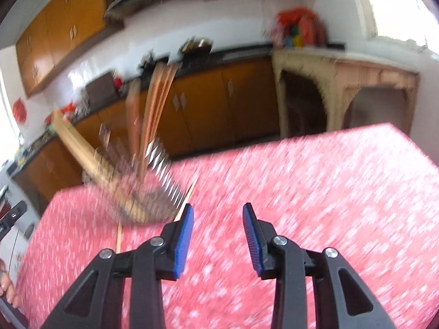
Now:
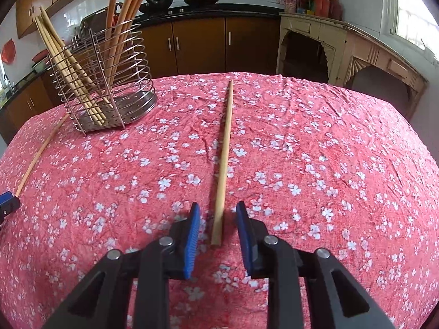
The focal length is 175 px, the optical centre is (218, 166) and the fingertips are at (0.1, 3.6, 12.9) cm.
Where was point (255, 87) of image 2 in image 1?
[262, 168]
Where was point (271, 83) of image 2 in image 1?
[274, 158]
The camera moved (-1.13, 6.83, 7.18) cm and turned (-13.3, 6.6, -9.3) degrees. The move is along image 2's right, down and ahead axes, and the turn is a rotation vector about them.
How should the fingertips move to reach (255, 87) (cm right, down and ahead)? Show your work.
Match in image 1: (262, 168)
Lens distortion: too large to triangulate
Depth ≈ 26.4 cm
Right of the camera ≈ 6.1 cm
Down from the camera ≈ -13.0 cm
From the fingertips = (right, down, depth) − fingertips = (6.1, -13.0, 26.4) − (0.1, 3.6, 12.9) = (6.0, -16.6, 13.5) cm
Between the fingers? no
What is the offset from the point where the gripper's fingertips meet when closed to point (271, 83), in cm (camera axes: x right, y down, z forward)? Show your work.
Match in image 1: (274, 158)
Lens distortion: too large to triangulate
Depth ≈ 28.0 cm
Right of the camera ≈ 9.5 cm
Down from the camera ≈ -14.9 cm
From the fingertips = (right, down, depth) − fingertips = (9.5, -14.9, 28.0) − (0.1, 3.6, 12.9) = (9.4, -18.5, 15.1) cm
Between the fingers? no
